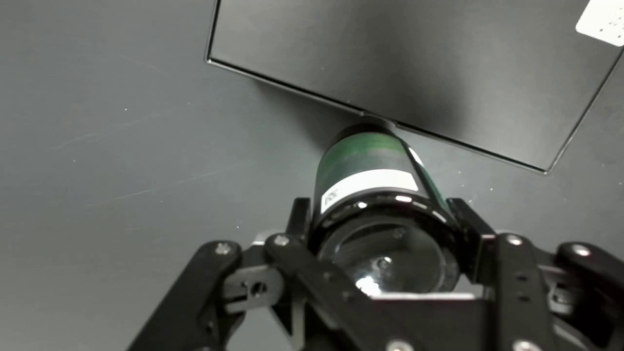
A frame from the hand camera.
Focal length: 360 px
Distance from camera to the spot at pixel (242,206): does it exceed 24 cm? yes
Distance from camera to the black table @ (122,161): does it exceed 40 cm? no
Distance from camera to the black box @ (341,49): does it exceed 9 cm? yes
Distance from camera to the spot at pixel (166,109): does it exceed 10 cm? yes
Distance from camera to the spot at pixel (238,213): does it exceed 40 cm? no
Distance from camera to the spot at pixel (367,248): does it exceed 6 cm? yes
